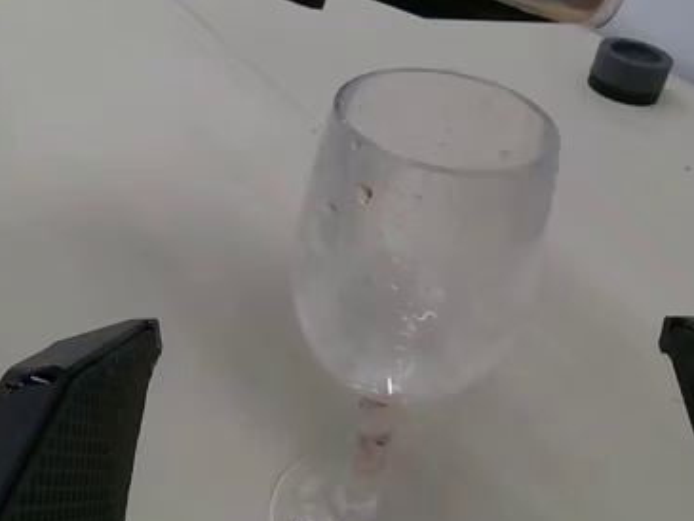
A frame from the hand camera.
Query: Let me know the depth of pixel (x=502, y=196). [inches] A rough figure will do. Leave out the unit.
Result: 7
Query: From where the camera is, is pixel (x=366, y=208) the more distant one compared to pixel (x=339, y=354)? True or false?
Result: false
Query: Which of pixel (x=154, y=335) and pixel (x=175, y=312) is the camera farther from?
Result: pixel (x=175, y=312)
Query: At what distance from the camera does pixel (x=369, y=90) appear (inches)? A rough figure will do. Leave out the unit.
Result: 8
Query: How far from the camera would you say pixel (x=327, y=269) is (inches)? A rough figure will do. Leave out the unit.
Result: 8
